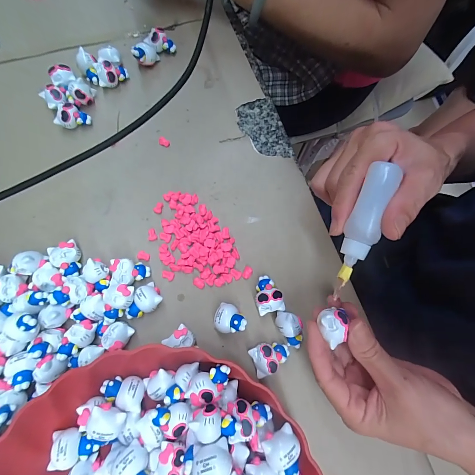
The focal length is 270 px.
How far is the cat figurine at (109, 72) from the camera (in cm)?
31.5
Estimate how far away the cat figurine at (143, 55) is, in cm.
32.4
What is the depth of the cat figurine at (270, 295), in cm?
25.4
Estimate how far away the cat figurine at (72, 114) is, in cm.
30.0
